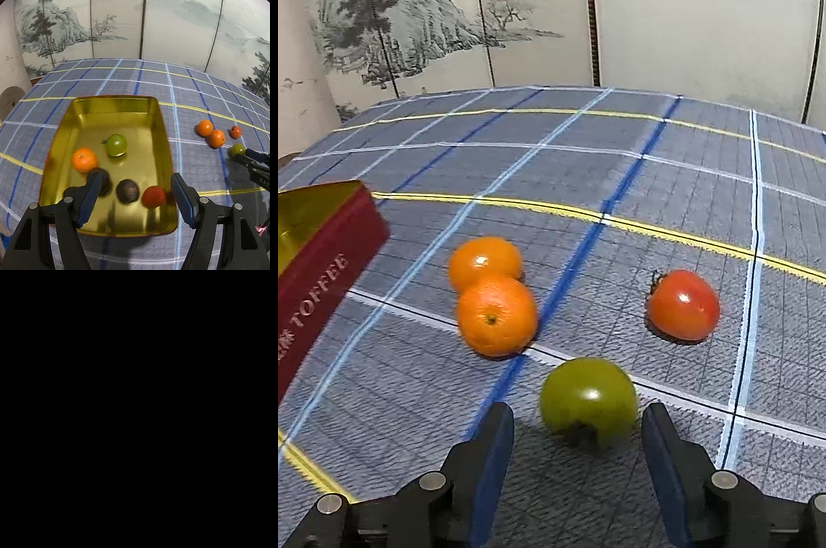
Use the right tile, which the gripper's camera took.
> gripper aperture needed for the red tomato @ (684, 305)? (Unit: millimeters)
34 mm
